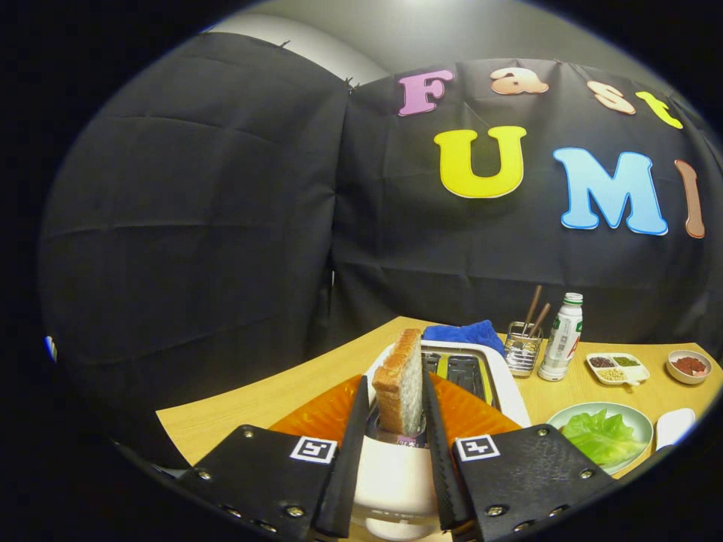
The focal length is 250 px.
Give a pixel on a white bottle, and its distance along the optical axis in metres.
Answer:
(561,337), 0.314 metres

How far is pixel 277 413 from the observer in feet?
1.02

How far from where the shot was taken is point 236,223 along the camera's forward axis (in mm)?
675

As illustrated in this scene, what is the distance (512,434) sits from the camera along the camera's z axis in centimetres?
5.3

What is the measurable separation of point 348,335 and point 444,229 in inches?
23.64

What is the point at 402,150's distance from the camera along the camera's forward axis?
770 millimetres

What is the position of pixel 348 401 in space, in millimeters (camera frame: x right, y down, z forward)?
(-9, 72, 104)

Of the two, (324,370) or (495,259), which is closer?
(324,370)

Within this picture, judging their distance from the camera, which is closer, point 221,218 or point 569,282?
point 569,282

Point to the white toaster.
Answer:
(504, 391)

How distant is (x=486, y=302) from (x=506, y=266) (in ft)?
0.44

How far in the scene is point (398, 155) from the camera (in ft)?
2.56

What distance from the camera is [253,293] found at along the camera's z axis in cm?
74.8

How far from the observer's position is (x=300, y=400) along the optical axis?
352mm

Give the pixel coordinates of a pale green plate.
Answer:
(638, 423)

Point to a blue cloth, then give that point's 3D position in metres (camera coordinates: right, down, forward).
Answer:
[465, 333], at (0.215, 0.150, 0.470)

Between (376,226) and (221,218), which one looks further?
(376,226)

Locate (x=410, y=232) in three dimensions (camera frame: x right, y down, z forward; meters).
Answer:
(0.154, -0.142, 0.775)

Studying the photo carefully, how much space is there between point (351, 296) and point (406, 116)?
0.83m

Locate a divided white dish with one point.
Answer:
(617, 369)

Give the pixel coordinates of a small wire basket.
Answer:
[523, 348]

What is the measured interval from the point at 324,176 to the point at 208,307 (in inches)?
26.50

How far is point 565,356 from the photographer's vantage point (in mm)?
307
